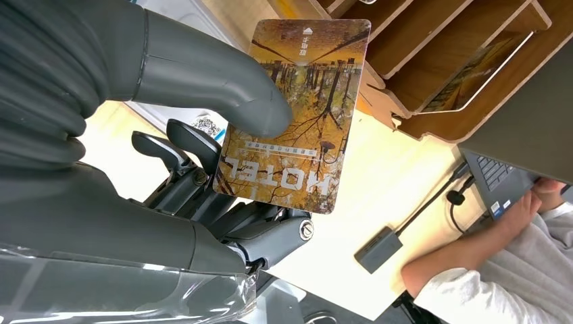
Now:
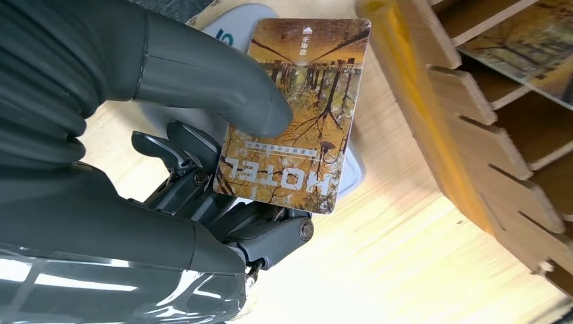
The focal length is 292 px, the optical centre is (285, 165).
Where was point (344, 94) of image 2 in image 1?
moved
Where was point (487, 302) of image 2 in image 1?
[388, 186]
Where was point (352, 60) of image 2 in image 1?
moved
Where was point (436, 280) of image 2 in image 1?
[347, 178]
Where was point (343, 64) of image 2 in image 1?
moved
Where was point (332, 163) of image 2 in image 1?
moved
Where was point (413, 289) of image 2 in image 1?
hidden
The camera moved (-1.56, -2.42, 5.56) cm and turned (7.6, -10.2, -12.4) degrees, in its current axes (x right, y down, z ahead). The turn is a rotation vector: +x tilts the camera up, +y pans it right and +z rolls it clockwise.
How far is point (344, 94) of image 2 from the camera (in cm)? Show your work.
Same point in image 1: it moved, so can't triangulate
Estimated depth ≈ 12.9 cm
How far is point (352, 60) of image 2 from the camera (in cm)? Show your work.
Same point in image 1: it moved, so can't triangulate
Estimated depth ≈ 13.1 cm
